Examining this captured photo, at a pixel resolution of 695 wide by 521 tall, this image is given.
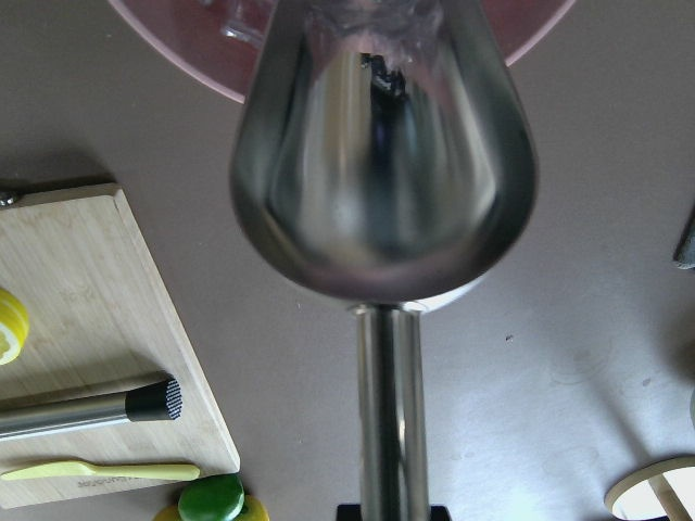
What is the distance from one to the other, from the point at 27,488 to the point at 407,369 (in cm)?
54.0

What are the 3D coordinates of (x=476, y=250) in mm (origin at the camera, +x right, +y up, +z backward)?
(33, 2, -131)

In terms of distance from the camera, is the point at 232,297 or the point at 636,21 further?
the point at 232,297

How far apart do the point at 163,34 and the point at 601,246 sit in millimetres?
351

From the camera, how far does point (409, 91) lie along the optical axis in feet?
0.44

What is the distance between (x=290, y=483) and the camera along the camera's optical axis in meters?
0.57

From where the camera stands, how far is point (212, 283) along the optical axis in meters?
0.38

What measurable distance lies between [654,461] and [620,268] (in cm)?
37.7

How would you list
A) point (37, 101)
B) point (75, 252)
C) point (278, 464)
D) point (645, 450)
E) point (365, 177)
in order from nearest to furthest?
point (365, 177)
point (37, 101)
point (75, 252)
point (278, 464)
point (645, 450)

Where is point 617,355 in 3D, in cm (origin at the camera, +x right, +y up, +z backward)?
(26.3, -9.5, -49.1)

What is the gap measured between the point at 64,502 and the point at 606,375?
0.58 m

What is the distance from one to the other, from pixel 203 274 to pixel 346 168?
0.26 m

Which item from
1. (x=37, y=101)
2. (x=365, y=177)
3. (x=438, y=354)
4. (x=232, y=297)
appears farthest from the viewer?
(x=438, y=354)

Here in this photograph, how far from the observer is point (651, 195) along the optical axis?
373mm

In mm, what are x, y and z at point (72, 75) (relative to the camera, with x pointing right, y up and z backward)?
(-152, 101, -275)

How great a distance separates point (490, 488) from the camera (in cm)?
63.4

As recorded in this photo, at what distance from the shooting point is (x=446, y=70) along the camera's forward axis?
0.14 metres

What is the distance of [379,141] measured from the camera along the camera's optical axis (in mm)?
130

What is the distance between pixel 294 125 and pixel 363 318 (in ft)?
0.19

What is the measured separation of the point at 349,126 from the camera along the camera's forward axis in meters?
0.13

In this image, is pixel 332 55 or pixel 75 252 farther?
pixel 75 252

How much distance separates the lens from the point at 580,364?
0.49m

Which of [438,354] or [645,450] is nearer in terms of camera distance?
[438,354]
